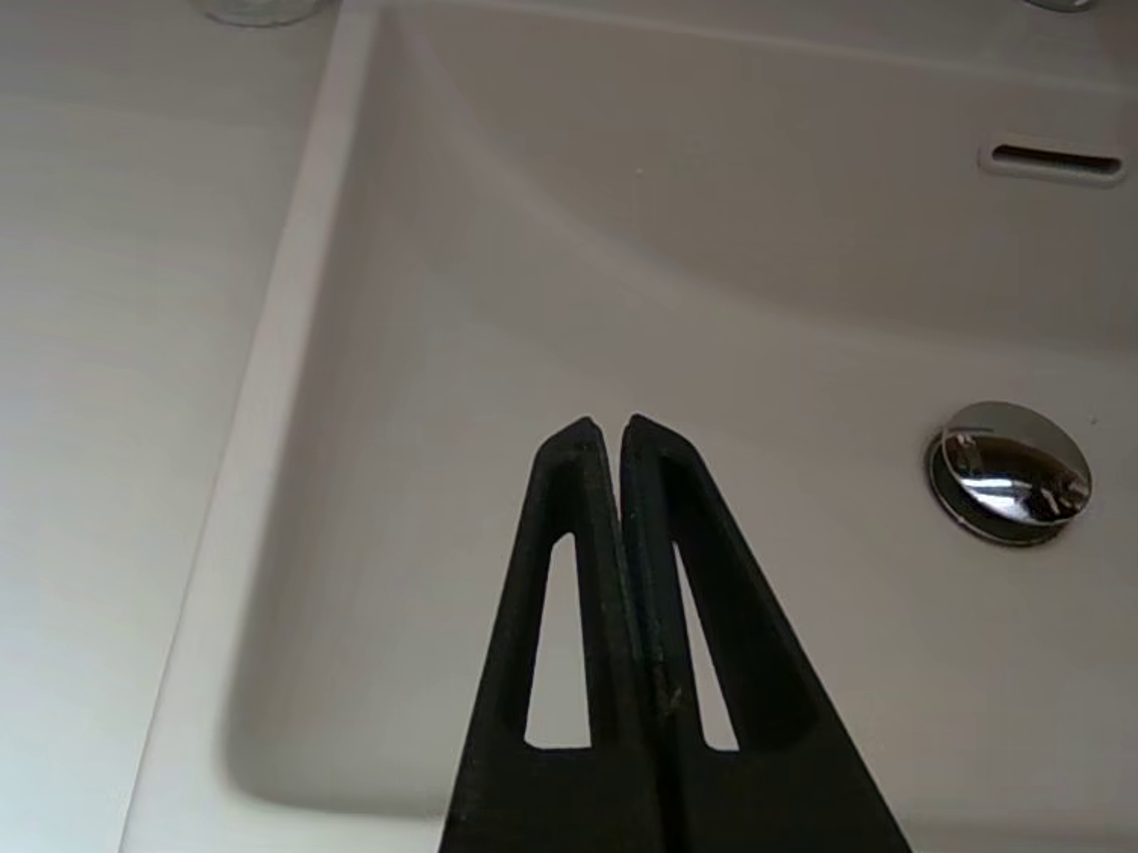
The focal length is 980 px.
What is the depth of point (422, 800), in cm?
30.0
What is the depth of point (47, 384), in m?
0.35
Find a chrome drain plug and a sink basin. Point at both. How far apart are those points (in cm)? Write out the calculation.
Chrome drain plug: at (1004, 457), depth ≈ 43.4 cm
Sink basin: at (769, 227), depth ≈ 44.5 cm
Gap across the image ≈ 14.6 cm
Depth gap = 44.5 - 43.4 = 1.1 cm
Distance = sqrt(gap across the image^2 + depth gap^2) = sqrt(14.6^2 + 1.1^2) = 14.6 cm
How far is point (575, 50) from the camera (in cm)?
39.4
